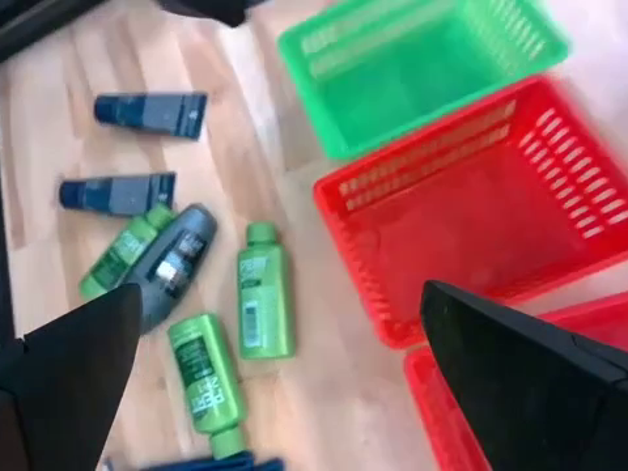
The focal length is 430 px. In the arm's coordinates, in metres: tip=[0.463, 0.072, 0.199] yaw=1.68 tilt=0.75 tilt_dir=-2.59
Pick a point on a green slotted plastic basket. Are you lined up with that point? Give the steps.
Green slotted plastic basket: pixel (425, 59)
Spot straight below the gripper: (378, 343)
Offset right in the picture ≈ 0.054 m
Offset up in the picture ≈ 0.212 m
Picture right, in the arm's axes = (cos(yaw), sin(yaw)) = (cos(1.68), sin(1.68)) = (-0.109, 0.994)
Picture up, in the arm's axes = (-sin(yaw), cos(yaw)) = (-0.994, -0.109)
Move = offset right × picture right + offset up × picture up = 0.054 × (-0.109, 0.994) + 0.212 × (-0.994, -0.109) = (-0.217, 0.031) m
New position = tip + move = (0.463, 0.072) + (-0.217, 0.031) = (0.246, 0.103) m
Distance to move = √((-0.217)² + 0.031²) = 0.219 m
Lined up (within 0.02 m)? 0.219 ≥ 0.02, so no
